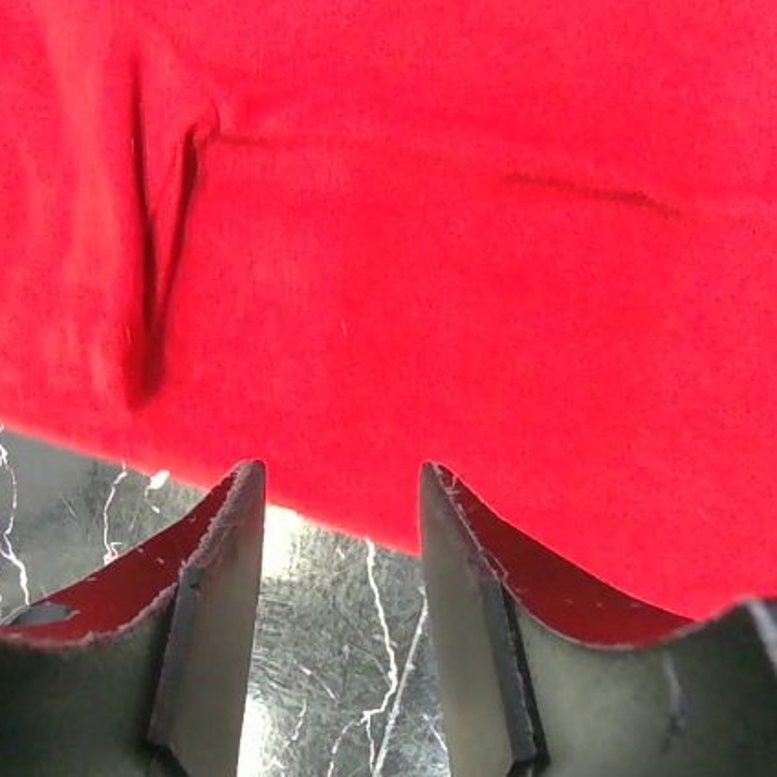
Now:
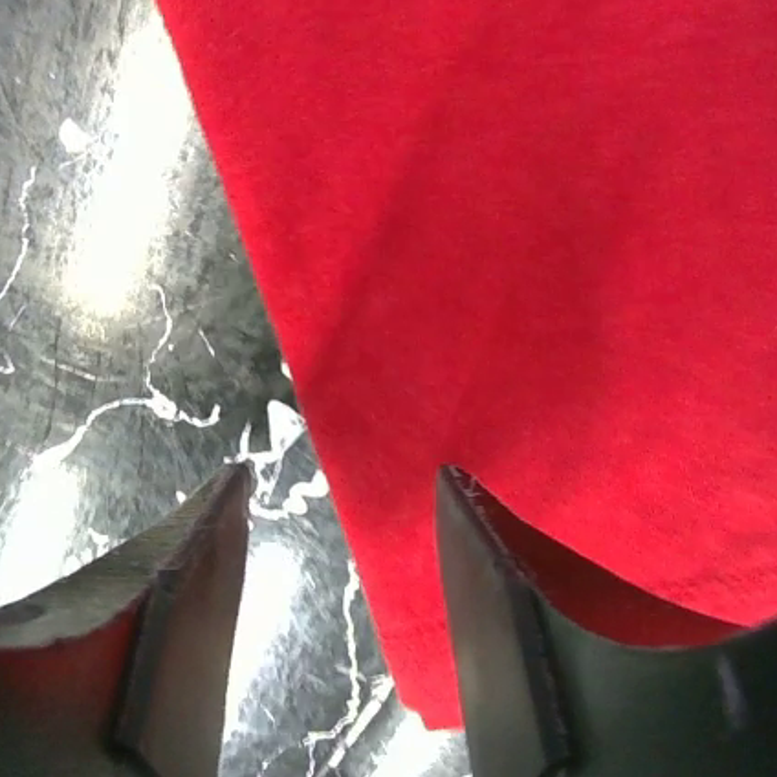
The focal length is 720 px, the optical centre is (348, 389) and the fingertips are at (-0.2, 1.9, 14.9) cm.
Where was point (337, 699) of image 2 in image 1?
[380, 669]
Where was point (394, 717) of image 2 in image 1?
[428, 680]
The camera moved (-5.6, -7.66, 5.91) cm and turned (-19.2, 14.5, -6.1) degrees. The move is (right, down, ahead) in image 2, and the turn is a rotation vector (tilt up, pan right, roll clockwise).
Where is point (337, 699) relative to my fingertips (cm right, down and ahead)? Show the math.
Match in image 1: (380, 669)
Lens distortion: small
Corrected for the turn = (380, 669) rotated by (19.2, -14.5, 6.1) degrees = (182, 410)
Parallax in y = 410 - 699 = -289 px
Pixels from centre = 410 - 389 = 21 px
Depth = (focal length * move down - pixels from centre * move ahead) / parallax = (720 * (-7.66) - 21 * 5.91) / (-289) = (-5515.2 - 124.11) / (-289) = -5639.31 / (-289) = 19.5 cm
Right of the camera = (x - centre x) * depth / focal length = (337 - 348) * 19.5 / 720 = -0.3 cm
Down from the camera = (y - centre y) * depth / focal length = (699 - 389) * 19.5 / 720 = 8.4 cm
From the fingertips = (right, down, depth) - fingertips = (-0.3, 8.4, 19.5) - (-0.2, 1.9, 14.9) = (-0.1, 6.5, 4.6) cm
Between the fingers? no
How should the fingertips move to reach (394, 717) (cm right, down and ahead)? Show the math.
Match in image 1: (428, 680)
Lens distortion: small
Corrected for the turn = (428, 680) rotated by (19.2, -14.5, 6.1) degrees = (227, 422)
Parallax in y = 422 - 717 = -295 px
Pixels from centre = 422 - 389 = 33 px
Depth = (focal length * move down - pixels from centre * move ahead) / parallax = (720 * (-7.66) - 33 * 5.91) / (-295) = (-5515.2 - 195.03) / (-295) = -5710.23 / (-295) = 19.4 cm
Right of the camera = (x - centre x) * depth / focal length = (394 - 348) * 19.4 / 720 = 1.2 cm
Down from the camera = (y - centre y) * depth / focal length = (717 - 389) * 19.4 / 720 = 8.8 cm
From the fingertips = (right, down, depth) - fingertips = (1.2, 8.8, 19.4) - (-0.2, 1.9, 14.9) = (1.4, 6.9, 4.5) cm
Between the fingers? no
